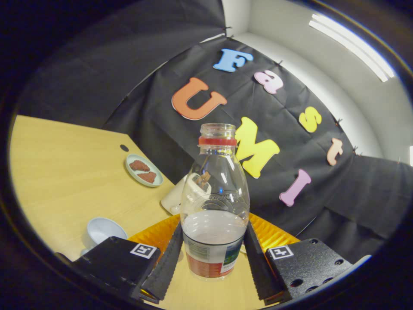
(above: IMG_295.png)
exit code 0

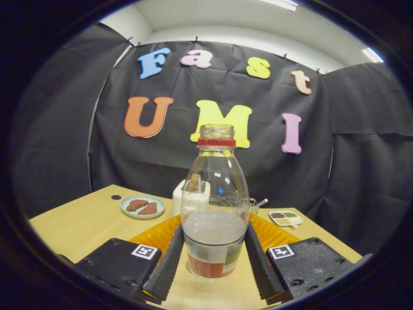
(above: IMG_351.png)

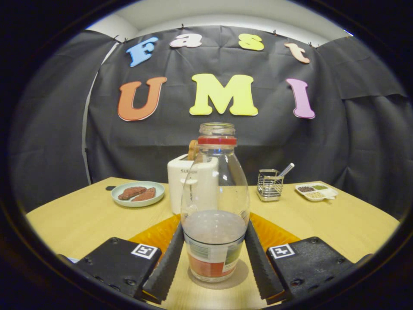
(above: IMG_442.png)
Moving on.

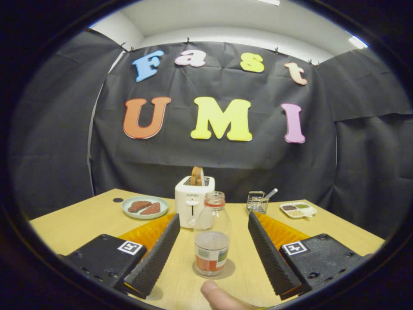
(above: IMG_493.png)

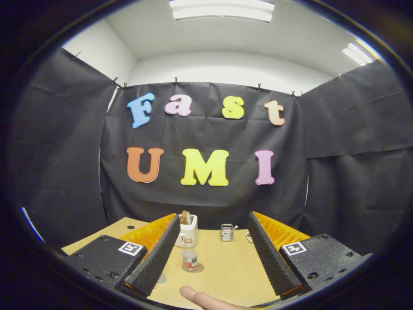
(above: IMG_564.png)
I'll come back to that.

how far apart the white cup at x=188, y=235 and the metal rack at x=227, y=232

around 240 mm

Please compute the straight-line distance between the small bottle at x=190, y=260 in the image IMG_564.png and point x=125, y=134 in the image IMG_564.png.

around 1165 mm

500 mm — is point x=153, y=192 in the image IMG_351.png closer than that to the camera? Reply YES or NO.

NO

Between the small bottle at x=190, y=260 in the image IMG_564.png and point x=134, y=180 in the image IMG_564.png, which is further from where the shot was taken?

point x=134, y=180 in the image IMG_564.png

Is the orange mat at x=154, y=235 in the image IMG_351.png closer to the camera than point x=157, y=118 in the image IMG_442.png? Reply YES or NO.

YES

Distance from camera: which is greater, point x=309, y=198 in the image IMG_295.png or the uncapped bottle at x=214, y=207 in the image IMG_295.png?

point x=309, y=198 in the image IMG_295.png

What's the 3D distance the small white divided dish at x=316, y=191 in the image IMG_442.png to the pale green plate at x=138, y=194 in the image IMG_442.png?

around 662 mm

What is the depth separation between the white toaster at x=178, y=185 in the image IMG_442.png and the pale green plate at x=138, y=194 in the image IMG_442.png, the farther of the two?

around 126 mm

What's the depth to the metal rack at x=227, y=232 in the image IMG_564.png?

around 691 mm

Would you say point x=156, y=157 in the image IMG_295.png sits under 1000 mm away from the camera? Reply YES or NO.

YES

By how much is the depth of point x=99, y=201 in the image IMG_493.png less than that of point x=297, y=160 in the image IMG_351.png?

283 mm

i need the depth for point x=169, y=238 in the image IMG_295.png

around 87 mm

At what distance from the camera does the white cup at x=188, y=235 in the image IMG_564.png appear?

around 596 mm

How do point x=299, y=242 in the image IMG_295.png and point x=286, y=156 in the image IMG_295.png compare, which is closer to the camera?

point x=299, y=242 in the image IMG_295.png

